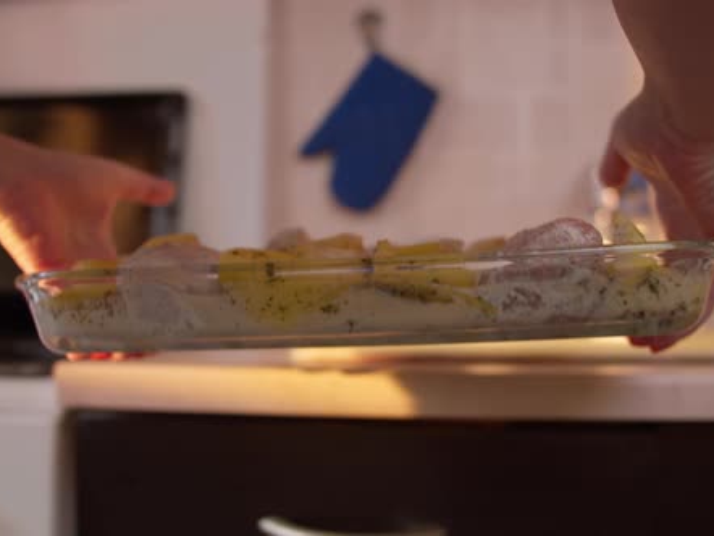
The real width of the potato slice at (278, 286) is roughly 3.8 cm.
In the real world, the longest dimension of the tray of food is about 36.6 cm.
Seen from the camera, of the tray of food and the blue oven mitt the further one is the blue oven mitt.
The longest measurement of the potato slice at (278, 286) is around 6.7 cm.
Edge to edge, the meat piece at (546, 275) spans 6.7 cm.
